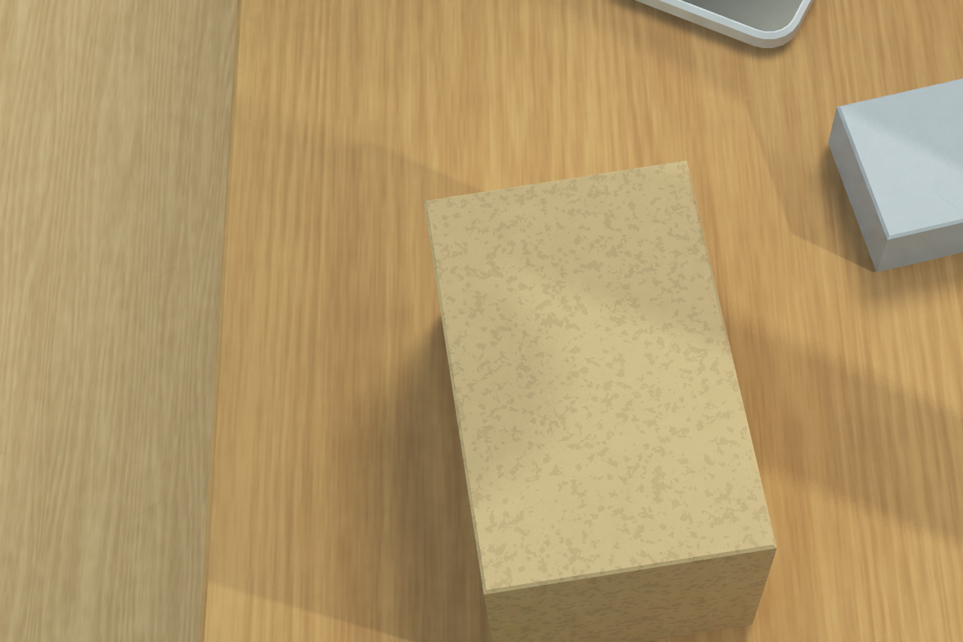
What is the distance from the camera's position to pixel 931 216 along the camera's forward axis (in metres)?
0.505

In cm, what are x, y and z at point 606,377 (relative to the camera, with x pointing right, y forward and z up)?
(3.2, 43.8, -1.4)

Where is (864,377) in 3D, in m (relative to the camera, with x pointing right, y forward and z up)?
(0.113, 0.508, -0.017)

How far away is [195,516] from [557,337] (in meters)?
0.766

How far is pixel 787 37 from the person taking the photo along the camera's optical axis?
0.556 metres

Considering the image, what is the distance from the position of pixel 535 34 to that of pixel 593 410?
178 millimetres

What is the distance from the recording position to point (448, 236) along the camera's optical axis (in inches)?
18.02

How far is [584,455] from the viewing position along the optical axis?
16.87 inches

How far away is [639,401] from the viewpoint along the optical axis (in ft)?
1.424

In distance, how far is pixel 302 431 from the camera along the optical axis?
510 millimetres

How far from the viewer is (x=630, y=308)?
445mm

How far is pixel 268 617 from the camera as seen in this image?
19.14 inches

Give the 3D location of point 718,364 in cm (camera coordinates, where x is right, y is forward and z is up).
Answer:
(6.0, 43.7, -1.1)

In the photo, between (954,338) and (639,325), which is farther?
(954,338)

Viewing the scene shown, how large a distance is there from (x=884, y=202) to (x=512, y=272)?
0.126 meters

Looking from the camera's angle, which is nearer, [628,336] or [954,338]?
[628,336]

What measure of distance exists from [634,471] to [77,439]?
0.835 meters

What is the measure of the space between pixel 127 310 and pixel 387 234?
2.415ft

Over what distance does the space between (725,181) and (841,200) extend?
0.036m

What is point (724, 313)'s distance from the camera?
0.520 meters

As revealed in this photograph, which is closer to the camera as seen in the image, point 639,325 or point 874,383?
point 639,325
